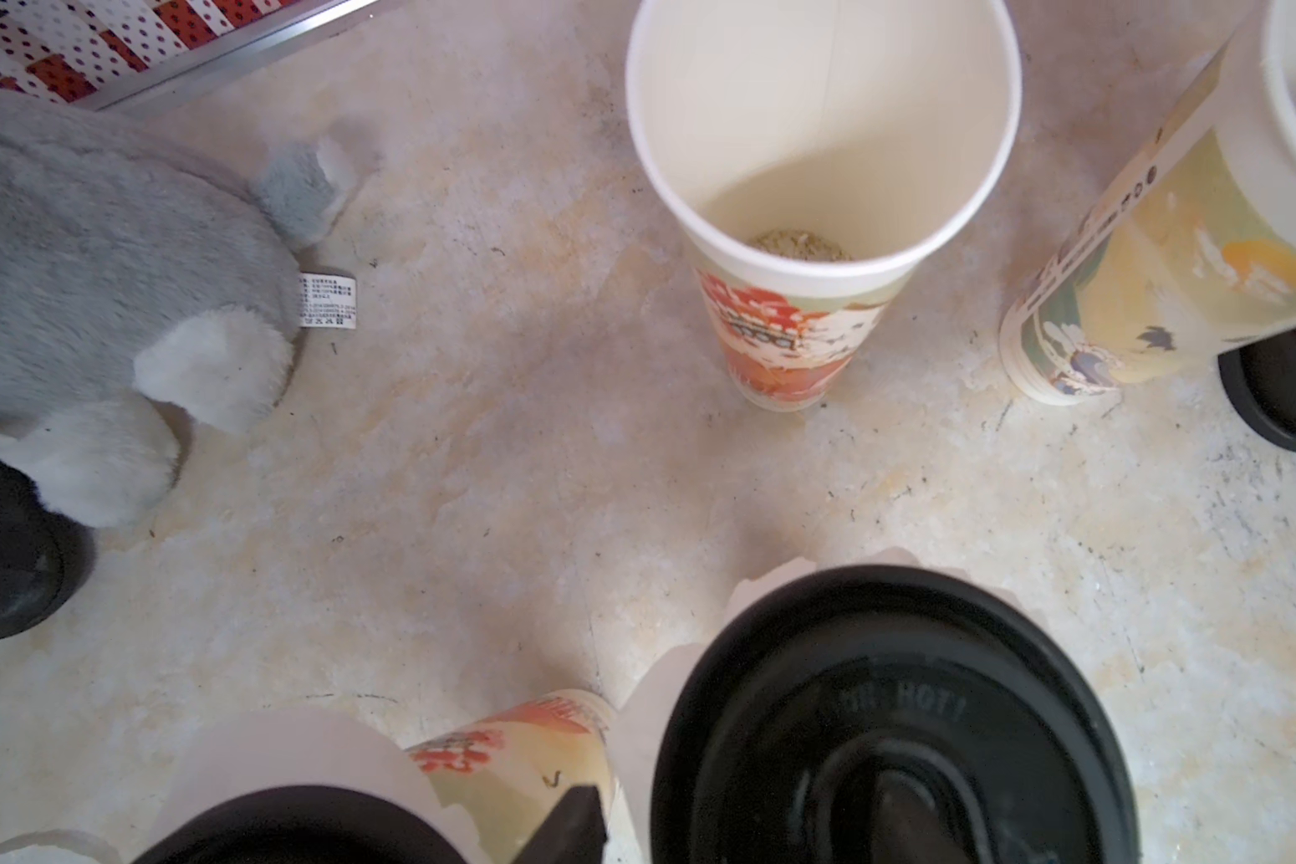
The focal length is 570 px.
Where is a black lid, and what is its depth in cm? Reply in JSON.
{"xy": [877, 674], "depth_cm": 9.5}
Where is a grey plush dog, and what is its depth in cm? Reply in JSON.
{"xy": [108, 263], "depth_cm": 21.9}
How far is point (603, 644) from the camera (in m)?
0.28
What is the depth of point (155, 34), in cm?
34.1
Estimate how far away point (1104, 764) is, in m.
0.10
